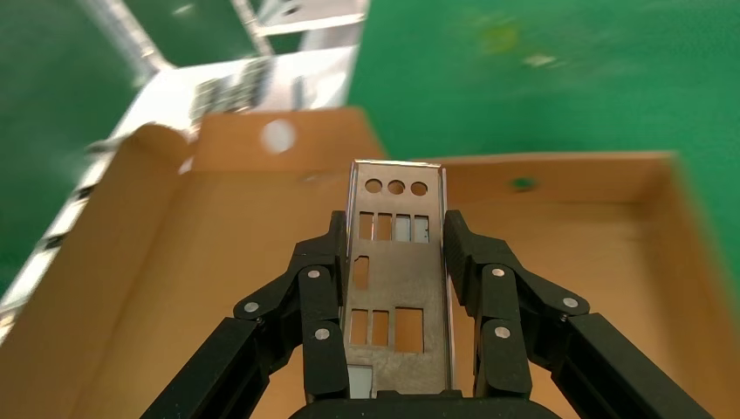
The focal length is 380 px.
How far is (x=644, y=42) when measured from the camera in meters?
0.349

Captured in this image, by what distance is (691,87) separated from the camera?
313mm

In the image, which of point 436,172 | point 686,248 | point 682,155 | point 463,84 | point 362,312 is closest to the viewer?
point 362,312

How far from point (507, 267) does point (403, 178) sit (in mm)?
78

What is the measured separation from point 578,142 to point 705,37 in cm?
16.2

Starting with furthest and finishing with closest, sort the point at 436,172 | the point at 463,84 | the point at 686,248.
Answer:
the point at 463,84 > the point at 686,248 > the point at 436,172

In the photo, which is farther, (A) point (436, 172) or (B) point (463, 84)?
(B) point (463, 84)

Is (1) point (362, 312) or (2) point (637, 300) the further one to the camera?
(2) point (637, 300)

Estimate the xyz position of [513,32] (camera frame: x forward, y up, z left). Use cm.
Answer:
(39.9, 19.2, -15.1)

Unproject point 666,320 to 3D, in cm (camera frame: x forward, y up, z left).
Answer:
(23.5, -6.7, -18.4)

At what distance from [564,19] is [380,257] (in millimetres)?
369

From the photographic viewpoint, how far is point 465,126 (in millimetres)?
347

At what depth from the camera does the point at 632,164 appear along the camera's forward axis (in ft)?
0.819

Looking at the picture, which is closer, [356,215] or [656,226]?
[356,215]

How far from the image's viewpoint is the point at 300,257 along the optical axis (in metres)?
0.129

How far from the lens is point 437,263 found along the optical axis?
16.3 cm

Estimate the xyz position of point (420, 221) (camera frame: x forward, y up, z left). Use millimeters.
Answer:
(174, -3, -22)

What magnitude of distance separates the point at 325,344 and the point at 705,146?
33.8cm

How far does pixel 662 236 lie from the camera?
25.6cm

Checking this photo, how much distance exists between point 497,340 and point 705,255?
0.211 m

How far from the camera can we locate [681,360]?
222 mm

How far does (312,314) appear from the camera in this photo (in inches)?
3.96

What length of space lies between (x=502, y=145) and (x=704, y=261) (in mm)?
160
